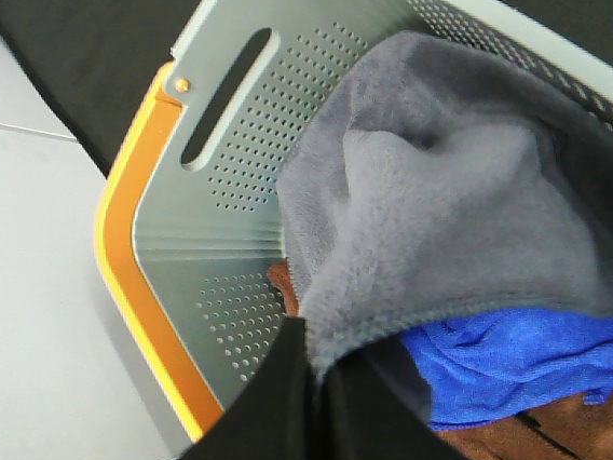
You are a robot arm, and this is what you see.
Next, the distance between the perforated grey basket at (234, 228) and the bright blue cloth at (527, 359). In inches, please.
My estimate is 9.8 inches.
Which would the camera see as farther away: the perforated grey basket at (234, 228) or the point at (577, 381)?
I'd go with the perforated grey basket at (234, 228).
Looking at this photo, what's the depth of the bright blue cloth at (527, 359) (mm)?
331 millimeters from the camera.
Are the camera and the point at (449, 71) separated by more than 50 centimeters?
No
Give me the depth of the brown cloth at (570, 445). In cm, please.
31.3 centimeters from the camera.
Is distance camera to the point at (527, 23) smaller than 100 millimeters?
No
